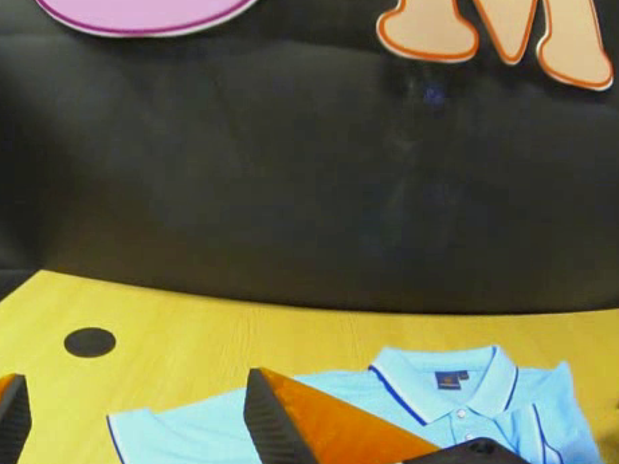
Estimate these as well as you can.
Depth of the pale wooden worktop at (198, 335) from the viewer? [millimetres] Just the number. 406
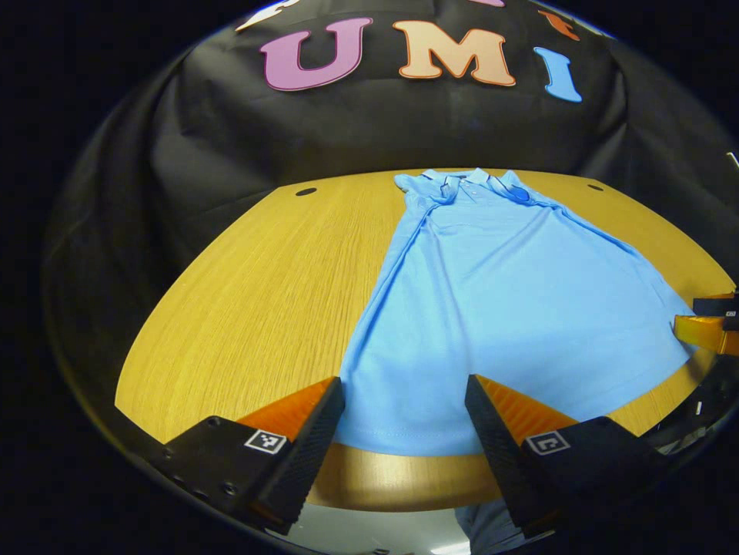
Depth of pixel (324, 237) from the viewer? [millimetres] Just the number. 332
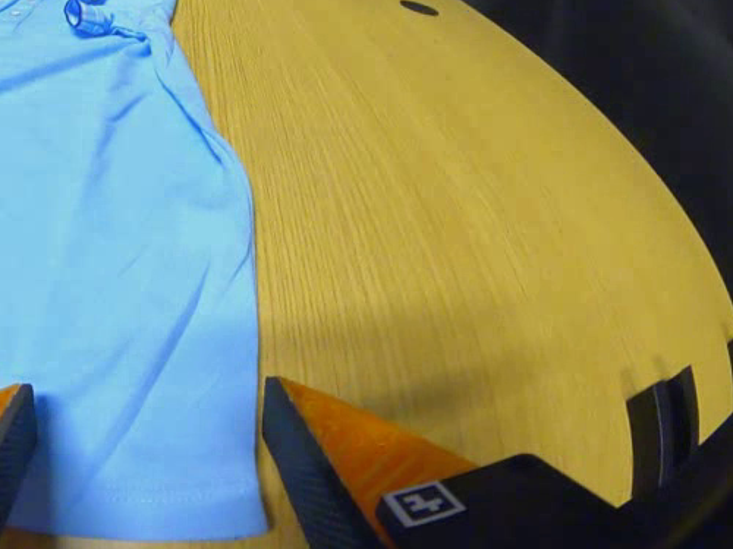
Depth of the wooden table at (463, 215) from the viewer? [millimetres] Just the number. 270
